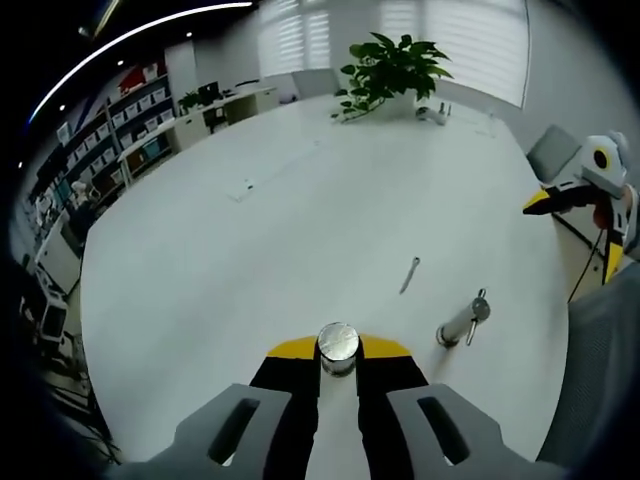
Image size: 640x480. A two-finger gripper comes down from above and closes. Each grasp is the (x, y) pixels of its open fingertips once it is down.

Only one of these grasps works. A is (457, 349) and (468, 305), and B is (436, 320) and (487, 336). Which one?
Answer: B

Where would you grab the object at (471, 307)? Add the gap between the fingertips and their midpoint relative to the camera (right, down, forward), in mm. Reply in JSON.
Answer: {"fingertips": [[447, 319], [479, 329]], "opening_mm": 34, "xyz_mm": [111, 68, 148]}

